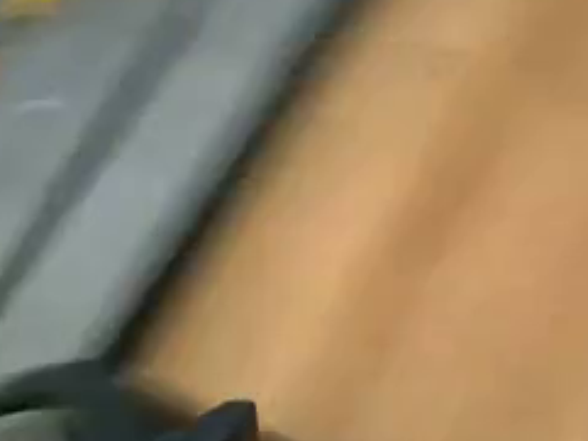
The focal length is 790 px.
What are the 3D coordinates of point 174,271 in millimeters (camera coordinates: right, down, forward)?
(-68, 31, 474)

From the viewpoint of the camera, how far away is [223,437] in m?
0.092

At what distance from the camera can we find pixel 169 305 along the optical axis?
0.472m

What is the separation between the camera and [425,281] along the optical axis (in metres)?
0.408

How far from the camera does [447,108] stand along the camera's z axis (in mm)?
459

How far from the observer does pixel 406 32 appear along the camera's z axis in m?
0.503

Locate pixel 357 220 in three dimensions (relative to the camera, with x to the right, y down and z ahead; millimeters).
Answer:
(37, 1, 448)

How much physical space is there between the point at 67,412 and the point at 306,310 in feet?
0.666

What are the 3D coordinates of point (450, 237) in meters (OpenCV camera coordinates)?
(0.083, 0.009, 0.414)

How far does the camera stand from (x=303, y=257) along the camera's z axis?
45.1 centimetres

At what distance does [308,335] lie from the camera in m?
0.424

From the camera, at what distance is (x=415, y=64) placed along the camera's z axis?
0.486 m

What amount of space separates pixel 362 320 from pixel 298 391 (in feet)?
0.163

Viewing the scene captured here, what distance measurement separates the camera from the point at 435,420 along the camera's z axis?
367 mm
